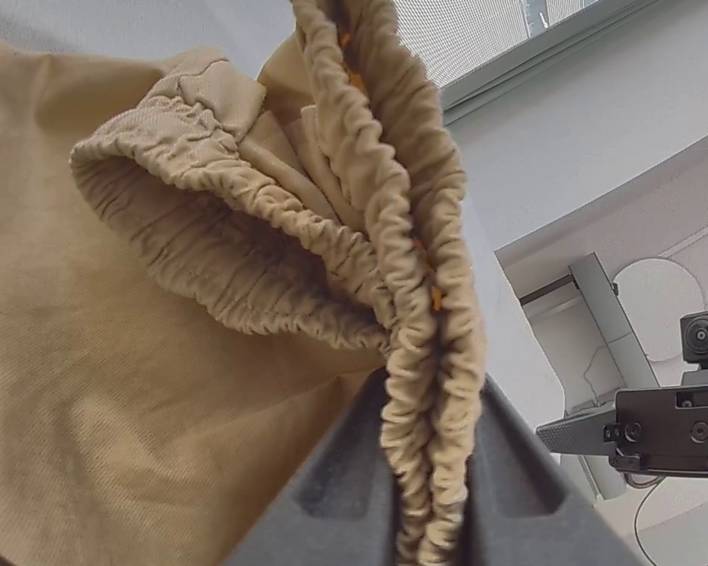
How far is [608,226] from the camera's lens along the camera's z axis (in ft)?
7.137

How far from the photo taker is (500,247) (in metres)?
1.909

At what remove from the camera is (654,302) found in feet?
6.878

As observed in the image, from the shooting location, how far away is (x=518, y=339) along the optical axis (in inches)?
30.15

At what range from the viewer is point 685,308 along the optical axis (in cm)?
193.2

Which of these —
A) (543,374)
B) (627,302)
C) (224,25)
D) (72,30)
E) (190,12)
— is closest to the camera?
(72,30)

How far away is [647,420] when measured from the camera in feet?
0.597

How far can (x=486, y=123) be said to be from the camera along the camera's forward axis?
6.153ft

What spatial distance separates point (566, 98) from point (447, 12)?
2.691 ft

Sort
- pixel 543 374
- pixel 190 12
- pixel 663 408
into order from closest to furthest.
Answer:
pixel 663 408
pixel 190 12
pixel 543 374

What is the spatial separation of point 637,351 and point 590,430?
7.566 feet

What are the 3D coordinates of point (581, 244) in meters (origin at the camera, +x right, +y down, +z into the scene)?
(1.441, -0.182, 2.234)

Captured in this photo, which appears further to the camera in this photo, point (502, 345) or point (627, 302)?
point (627, 302)

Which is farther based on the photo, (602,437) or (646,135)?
(646,135)

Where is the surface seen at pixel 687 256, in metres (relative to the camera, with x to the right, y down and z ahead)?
(2.123, -0.036, 1.988)

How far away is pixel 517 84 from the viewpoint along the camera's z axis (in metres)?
1.742

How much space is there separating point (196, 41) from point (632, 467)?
37.9 centimetres

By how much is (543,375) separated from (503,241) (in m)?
1.173

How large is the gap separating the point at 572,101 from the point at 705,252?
1.430 metres

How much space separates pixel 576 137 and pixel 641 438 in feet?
6.385

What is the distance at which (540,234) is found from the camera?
1.920 meters

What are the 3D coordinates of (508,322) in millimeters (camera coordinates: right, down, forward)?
(298, 87, 744)

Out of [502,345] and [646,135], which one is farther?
[646,135]
